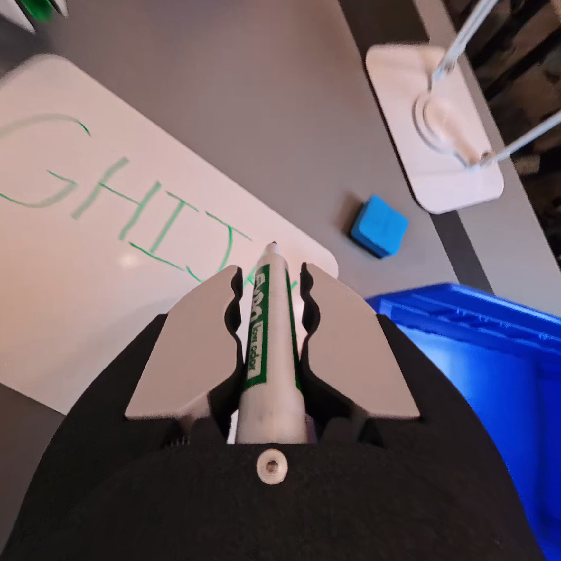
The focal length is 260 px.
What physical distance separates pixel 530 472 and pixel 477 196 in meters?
0.335

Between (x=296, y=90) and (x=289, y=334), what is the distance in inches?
12.34

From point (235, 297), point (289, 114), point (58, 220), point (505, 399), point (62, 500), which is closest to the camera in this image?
point (62, 500)

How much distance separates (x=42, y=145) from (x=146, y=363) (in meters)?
0.240

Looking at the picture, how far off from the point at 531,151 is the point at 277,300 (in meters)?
2.302

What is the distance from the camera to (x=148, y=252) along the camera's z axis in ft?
0.706

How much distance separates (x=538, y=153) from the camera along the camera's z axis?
5.351ft

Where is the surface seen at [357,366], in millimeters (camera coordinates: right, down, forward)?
(22, 25, 75)

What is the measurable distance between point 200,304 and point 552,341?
0.323 meters

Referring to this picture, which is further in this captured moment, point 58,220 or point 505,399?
point 505,399

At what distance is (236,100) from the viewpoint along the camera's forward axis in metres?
0.270

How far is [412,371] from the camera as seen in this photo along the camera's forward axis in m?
0.074

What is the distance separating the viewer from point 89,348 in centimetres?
18.9

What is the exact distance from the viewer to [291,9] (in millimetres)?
316

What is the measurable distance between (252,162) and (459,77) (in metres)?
0.355

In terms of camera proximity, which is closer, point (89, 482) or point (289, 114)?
point (89, 482)

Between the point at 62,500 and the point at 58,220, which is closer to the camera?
the point at 62,500

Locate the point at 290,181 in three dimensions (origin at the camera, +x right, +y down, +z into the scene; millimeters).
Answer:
(10, -102, 273)

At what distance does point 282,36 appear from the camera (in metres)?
0.304

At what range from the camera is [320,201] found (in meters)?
0.280

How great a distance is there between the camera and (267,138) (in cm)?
27.3

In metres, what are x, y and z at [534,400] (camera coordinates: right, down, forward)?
(0.309, 0.147, 0.324)

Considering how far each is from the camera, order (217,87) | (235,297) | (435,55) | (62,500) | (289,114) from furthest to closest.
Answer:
1. (435,55)
2. (289,114)
3. (217,87)
4. (235,297)
5. (62,500)
